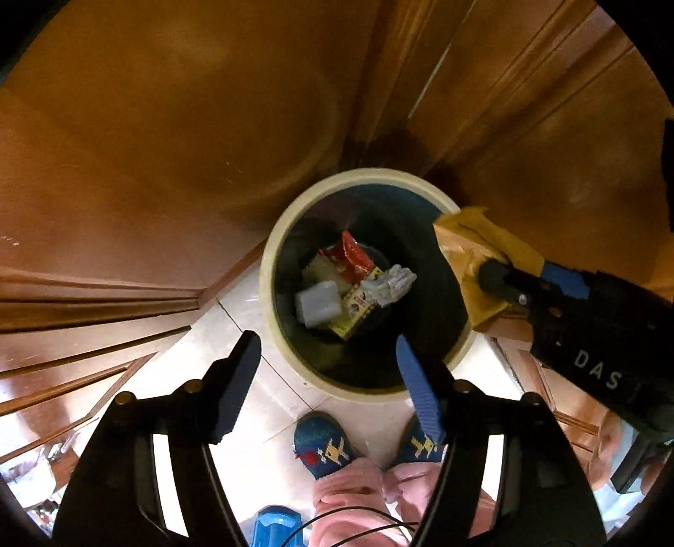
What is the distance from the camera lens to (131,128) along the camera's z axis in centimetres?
7.1

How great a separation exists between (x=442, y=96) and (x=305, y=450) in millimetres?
614

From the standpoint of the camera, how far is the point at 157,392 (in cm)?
45.5

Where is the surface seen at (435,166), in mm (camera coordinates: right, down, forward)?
(130, -125, 290)

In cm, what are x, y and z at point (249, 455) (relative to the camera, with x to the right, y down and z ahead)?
(-18.8, 43.7, 46.2)

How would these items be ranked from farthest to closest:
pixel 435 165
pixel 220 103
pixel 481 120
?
pixel 435 165
pixel 481 120
pixel 220 103

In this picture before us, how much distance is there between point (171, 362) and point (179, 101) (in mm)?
557

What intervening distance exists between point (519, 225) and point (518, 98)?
14.9 centimetres

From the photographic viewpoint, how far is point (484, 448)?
1.99 inches

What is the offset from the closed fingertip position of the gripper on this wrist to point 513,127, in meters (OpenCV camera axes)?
(0.160, -0.156, 0.031)

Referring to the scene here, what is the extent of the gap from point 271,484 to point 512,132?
0.780 meters

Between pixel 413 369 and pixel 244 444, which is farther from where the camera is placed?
pixel 244 444

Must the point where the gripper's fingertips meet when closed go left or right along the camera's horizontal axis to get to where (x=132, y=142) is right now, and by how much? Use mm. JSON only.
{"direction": "left", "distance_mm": 84}

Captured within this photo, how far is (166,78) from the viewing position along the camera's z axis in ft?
0.208

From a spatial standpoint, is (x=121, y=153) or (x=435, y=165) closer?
(x=121, y=153)

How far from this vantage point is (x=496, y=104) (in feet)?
0.521

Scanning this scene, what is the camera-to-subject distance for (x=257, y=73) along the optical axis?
0.313 feet

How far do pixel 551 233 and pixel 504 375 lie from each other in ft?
1.456

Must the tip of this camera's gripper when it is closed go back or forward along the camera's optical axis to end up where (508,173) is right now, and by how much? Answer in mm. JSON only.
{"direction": "forward", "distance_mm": 74}

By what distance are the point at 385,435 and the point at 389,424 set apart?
0.098 feet

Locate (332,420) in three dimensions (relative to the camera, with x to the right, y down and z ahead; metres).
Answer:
(0.003, 0.321, 0.472)

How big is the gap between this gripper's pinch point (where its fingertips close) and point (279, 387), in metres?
0.424

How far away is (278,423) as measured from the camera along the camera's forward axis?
0.476 metres

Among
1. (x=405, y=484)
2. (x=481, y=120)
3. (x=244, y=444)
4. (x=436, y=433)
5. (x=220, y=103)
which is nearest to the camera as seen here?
(x=436, y=433)

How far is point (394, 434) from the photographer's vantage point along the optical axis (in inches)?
19.02

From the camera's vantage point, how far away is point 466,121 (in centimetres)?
20.1

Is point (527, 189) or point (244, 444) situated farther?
point (244, 444)
